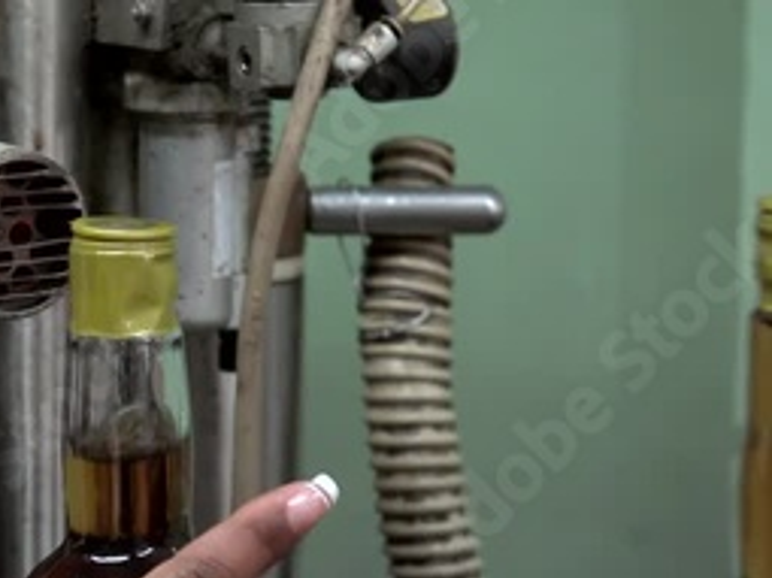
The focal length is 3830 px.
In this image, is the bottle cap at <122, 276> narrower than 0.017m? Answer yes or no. no
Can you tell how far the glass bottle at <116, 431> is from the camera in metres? 1.25m
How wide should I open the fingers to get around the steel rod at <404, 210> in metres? 0.02m
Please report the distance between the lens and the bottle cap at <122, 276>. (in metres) 1.21m
